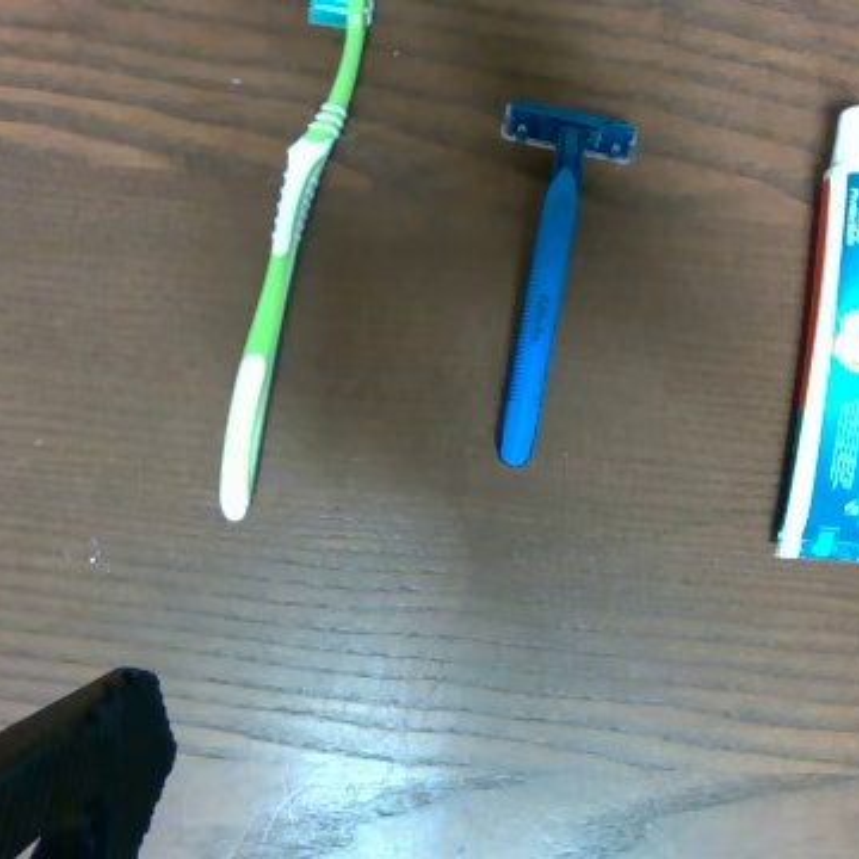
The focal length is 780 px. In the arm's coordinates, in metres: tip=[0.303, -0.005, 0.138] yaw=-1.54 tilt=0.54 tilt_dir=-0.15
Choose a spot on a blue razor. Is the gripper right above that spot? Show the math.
Blue razor: pixel (583, 134)
Where the gripper would land: (463, 577)
Error right in the image ≈ 0.034 m
Error up in the image ≈ 0.138 m
Image right, in the arm's axes = (cos(yaw), sin(yaw)) = (cos(-1.54), sin(-1.54)) = (0.031, -1.000)
Image up, in the arm's axes = (-sin(yaw), cos(yaw)) = (1.000, 0.031)
Move = error right · image right + error up · image up = 0.034 · (0.031, -1.000) + 0.138 · (1.000, 0.031) = (0.139, -0.030) m
Target = tip + move = (0.303, -0.005) + (0.139, -0.030) = (0.442, -0.035) m
Distance to move = √(0.139² + (-0.030)²) = 0.142 m
Lined up (within 0.02 m)? 0.142 ≥ 0.02, so no
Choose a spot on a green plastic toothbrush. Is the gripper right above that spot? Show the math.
Green plastic toothbrush: pixel (263, 335)
Where the gripper would land: (463, 577)
Error right in the image ≈ -0.061 m
Error up in the image ≈ 0.072 m
Image right, in the arm's axes = (cos(yaw), sin(yaw)) = (cos(-1.54), sin(-1.54)) = (0.031, -1.000)
Image up, in the arm's axes = (-sin(yaw), cos(yaw)) = (1.000, 0.031)
Move = error right · image right + error up · image up = -0.061 · (0.031, -1.000) + 0.072 · (1.000, 0.031) = (0.070, 0.063) m
Target = tip + move = (0.303, -0.005) + (0.070, 0.063) = (0.373, 0.058) m
Distance to move = √(0.070² + 0.063²) = 0.094 m
Lined up (within 0.02 m)? 0.094 ≥ 0.02, so no
